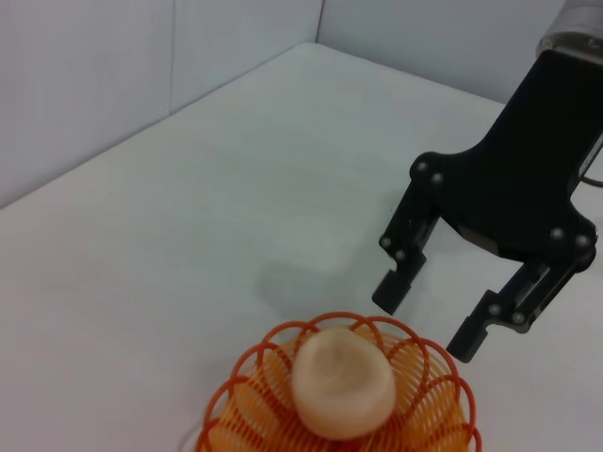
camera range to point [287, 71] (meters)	0.787
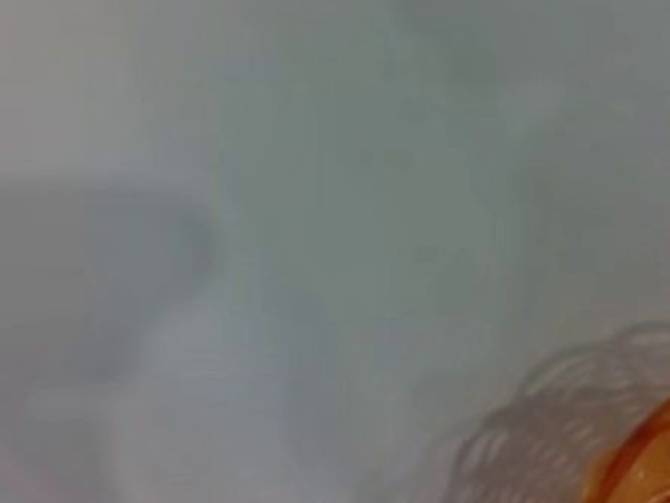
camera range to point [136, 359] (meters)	0.223
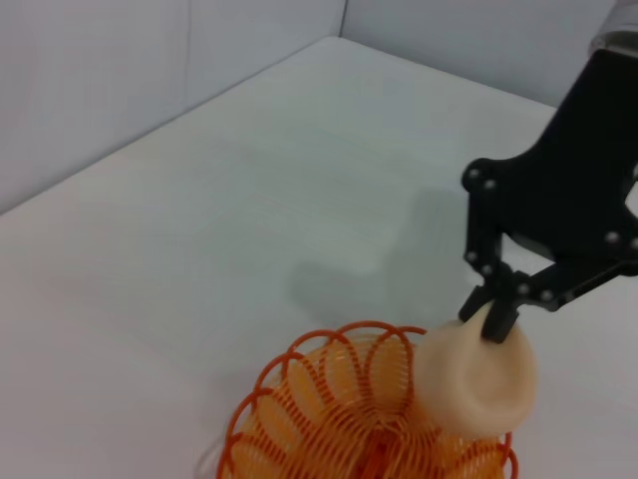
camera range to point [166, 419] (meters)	0.338
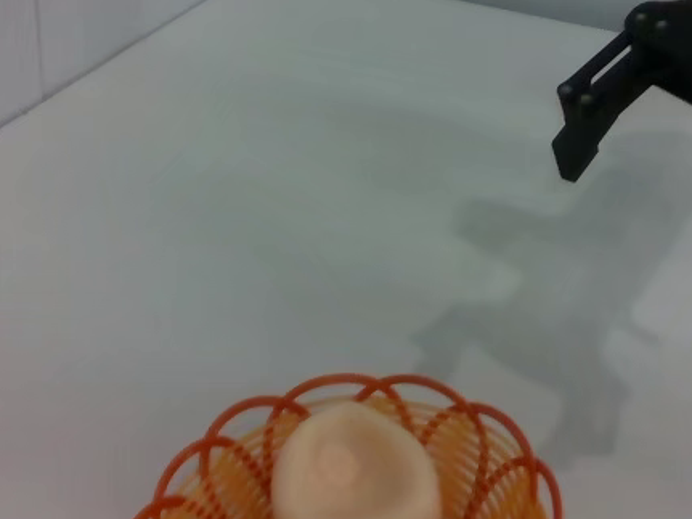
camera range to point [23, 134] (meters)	0.593
